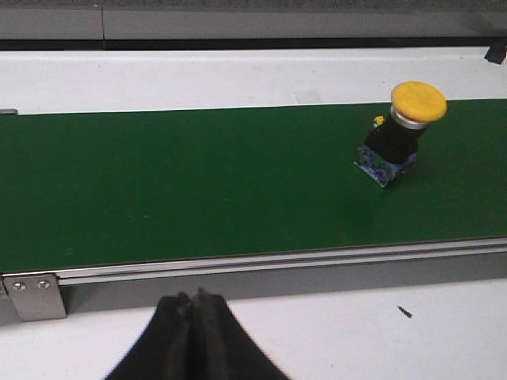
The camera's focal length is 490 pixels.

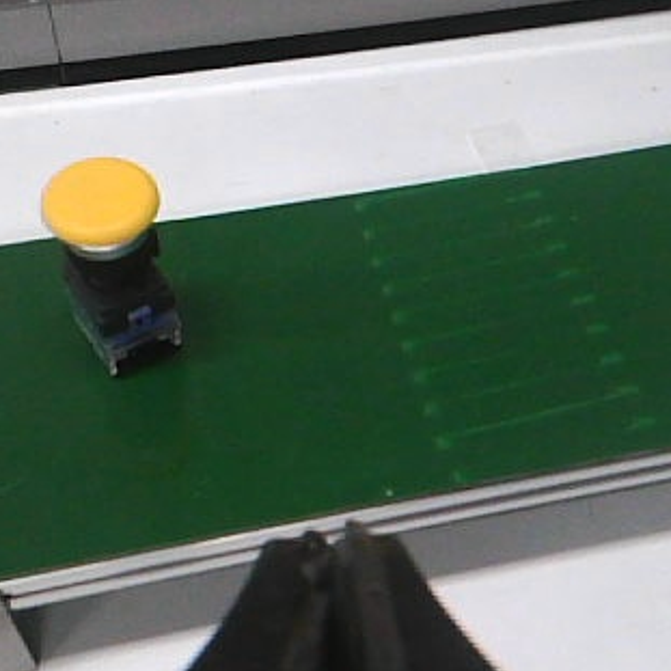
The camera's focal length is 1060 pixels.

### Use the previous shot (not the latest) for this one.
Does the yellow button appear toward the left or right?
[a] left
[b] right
[b]

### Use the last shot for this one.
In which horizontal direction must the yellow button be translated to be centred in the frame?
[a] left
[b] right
[b]

